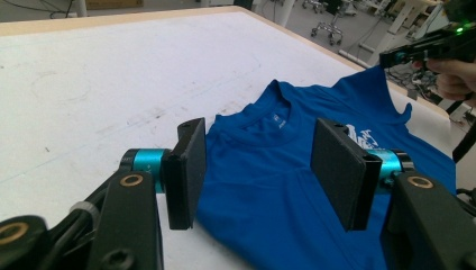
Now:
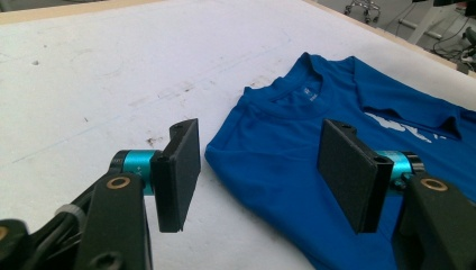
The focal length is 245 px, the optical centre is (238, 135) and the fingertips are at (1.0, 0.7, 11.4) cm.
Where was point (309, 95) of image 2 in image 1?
[278, 121]
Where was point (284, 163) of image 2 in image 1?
[254, 192]
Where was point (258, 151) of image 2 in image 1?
[229, 180]
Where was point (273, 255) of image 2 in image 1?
out of view
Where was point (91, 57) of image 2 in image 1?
[55, 80]
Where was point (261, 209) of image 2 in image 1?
[231, 242]
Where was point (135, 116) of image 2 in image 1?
[102, 145]
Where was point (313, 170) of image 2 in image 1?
[282, 198]
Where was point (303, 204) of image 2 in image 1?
[272, 233]
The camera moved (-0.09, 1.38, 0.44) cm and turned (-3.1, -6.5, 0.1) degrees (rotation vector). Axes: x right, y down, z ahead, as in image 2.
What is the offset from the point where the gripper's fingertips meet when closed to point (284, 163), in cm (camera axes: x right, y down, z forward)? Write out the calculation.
In image 1: (254, 192)
Lens distortion: small
Without the rotation = (254, 192) rotated by (3.1, 6.5, -0.1) degrees = (282, 179)
Disparity in y = 179 - 163 = 16 px
Pixels from centre = 179 - 135 = 44 px
Depth = (focal length · move down - pixels from centre · move ahead) / disparity = (245 · 1.38 - 44 · 0.44) / 16 = (338.1 - 19.36) / 16 = 318.74 / 16 = 19.9 cm
Right of the camera = (x - centre x) · depth / focal length = (284 - 238) · 19.9 / 245 = 3.7 cm
Down from the camera = (y - centre y) · depth / focal length = (163 - 135) · 19.9 / 245 = 2.3 cm
From the fingertips = (right, down, depth) - fingertips = (3.7, 2.3, 19.9) - (1.0, 0.7, 11.4) = (2.7, 1.6, 8.5) cm
Is that point where the fingertips would close? no
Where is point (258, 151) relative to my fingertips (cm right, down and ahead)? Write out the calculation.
In image 1: (229, 180)
Lens distortion: small
Without the rotation = (229, 180) rotated by (3.1, 6.5, -0.1) degrees = (257, 166)
Disparity in y = 166 - 151 = 15 px
Pixels from centre = 166 - 135 = 31 px
Depth = (focal length · move down - pixels from centre · move ahead) / disparity = (245 · 1.38 - 31 · 0.44) / 15 = (338.1 - 13.64) / 15 = 324.46 / 15 = 21.6 cm
Right of the camera = (x - centre x) · depth / focal length = (258 - 238) · 21.6 / 245 = 1.8 cm
Down from the camera = (y - centre y) · depth / focal length = (151 - 135) · 21.6 / 245 = 1.4 cm
From the fingertips = (right, down, depth) - fingertips = (1.8, 1.4, 21.6) - (1.0, 0.7, 11.4) = (0.8, 0.7, 10.2) cm
Is that point where the fingertips would close? no
